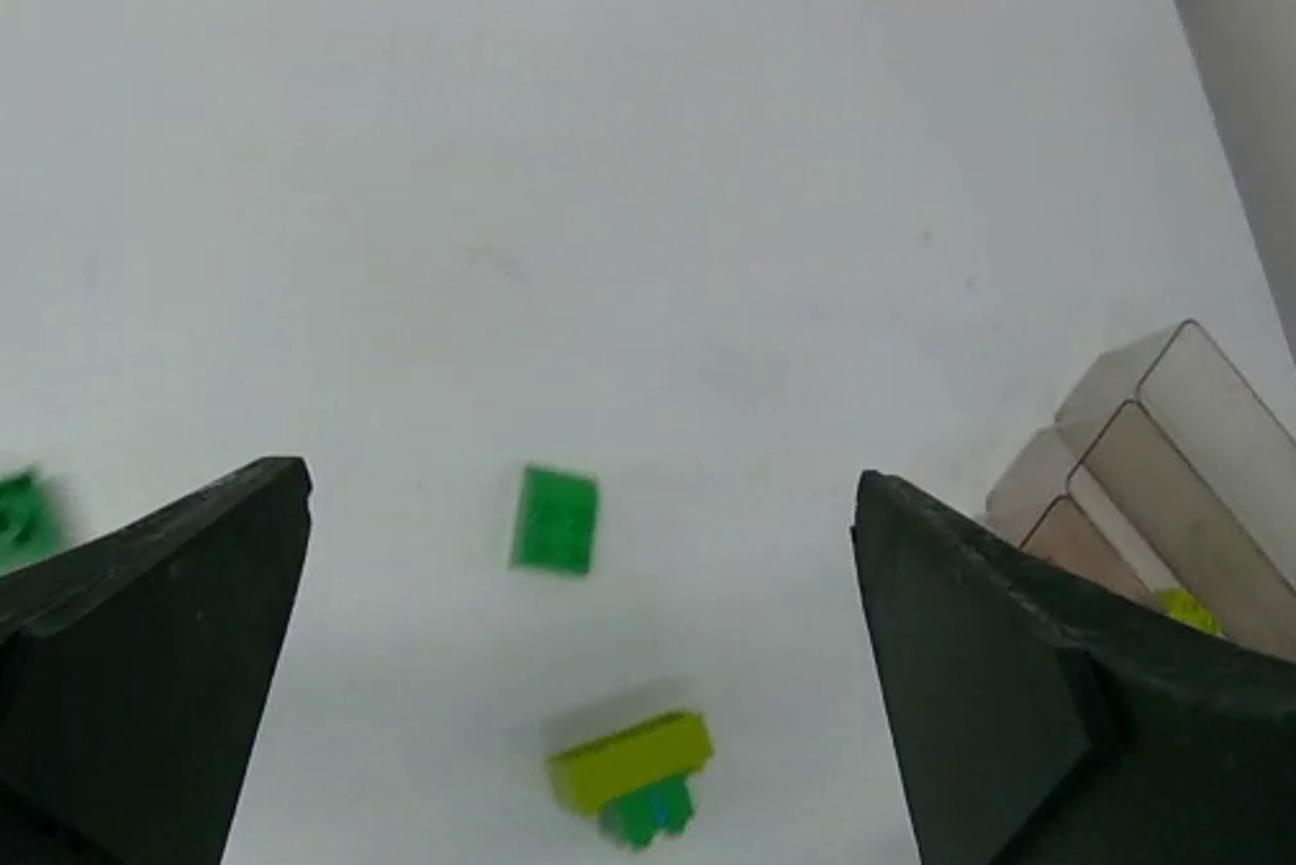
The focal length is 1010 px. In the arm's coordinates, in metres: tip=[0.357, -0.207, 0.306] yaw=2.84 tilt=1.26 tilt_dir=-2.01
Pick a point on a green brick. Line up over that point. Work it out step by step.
Green brick: at (555, 522)
Spot straight below the gripper: (323, 647)
Gap right in the picture ~ 0.091 m
Gap up in the picture ~ 0.054 m
Picture right, in the arm's axes = (cos(yaw), sin(yaw)) = (cos(2.84), sin(2.84)) = (-0.955, 0.297)
Picture up, in the arm's axes = (-sin(yaw), cos(yaw)) = (-0.297, -0.955)
Move = gap right * picture right + gap up * picture up = 0.091 * (-0.955, 0.297) + 0.054 * (-0.297, -0.955) = (-0.103, -0.025) m
Target = tip + move = (0.357, -0.207) + (-0.103, -0.025) = (0.254, -0.232) m
Distance to move = sqrt((-0.103)**2 + (-0.025)**2) = 0.106 m
Lined up before moving (within 0.02 m)? 0.106 >= 0.02, so no
